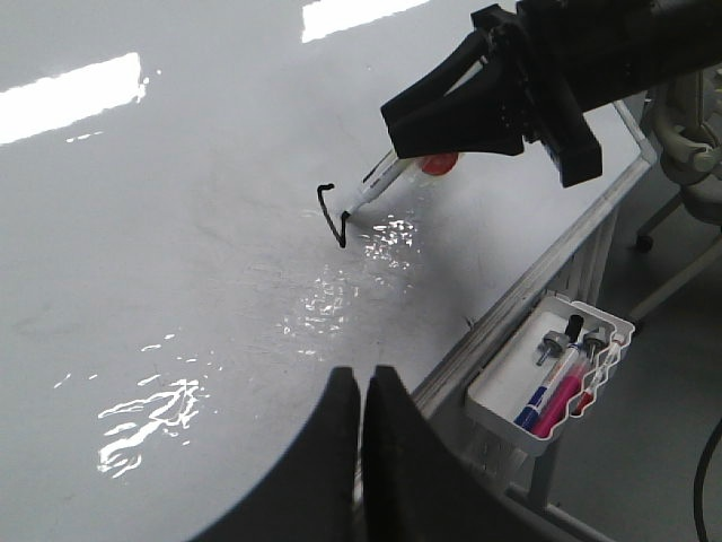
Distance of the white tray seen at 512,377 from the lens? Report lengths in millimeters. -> 584 mm
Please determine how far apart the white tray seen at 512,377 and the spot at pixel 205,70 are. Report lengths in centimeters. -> 42.6 cm
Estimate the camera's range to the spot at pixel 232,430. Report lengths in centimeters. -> 28.3 cm
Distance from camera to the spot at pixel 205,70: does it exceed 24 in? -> no
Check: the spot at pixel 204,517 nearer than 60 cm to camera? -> yes
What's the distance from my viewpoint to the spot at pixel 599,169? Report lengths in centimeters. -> 27.4 cm
